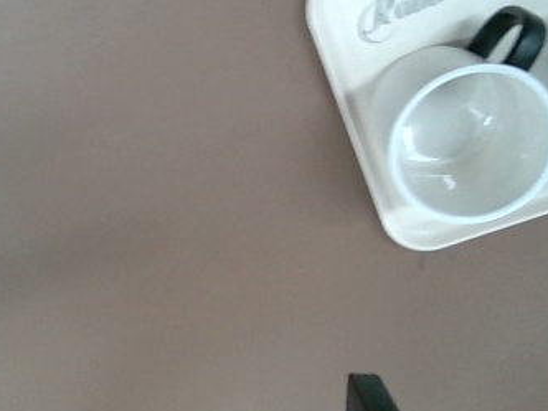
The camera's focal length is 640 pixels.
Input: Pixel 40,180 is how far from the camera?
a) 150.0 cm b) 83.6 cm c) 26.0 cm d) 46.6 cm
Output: d) 46.6 cm
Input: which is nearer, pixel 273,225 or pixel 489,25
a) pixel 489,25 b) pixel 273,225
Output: a) pixel 489,25
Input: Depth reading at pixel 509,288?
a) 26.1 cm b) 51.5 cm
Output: b) 51.5 cm
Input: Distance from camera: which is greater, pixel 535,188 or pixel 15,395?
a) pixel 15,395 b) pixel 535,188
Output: a) pixel 15,395
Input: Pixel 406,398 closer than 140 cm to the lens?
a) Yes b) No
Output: a) Yes
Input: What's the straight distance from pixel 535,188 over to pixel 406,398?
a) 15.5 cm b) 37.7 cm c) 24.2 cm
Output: c) 24.2 cm
